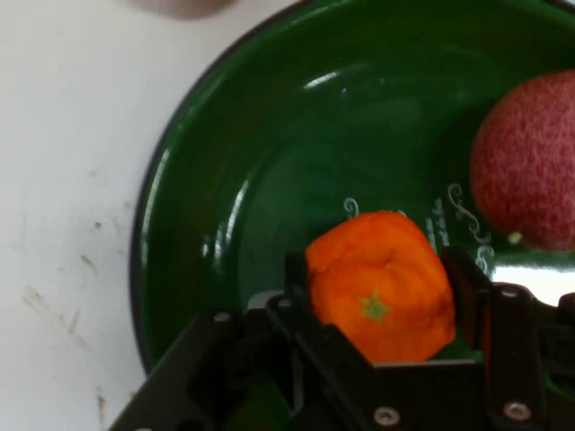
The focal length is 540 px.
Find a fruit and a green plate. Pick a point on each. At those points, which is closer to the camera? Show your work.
Fruit: pixel (522, 166), depth ~ 17.3 cm
Green plate: pixel (344, 109), depth ~ 22.7 cm
Comparison: 17.3 < 22.7
Closer to the camera: fruit
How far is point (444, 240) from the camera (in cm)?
22.0
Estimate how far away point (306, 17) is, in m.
0.201
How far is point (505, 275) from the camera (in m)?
0.216
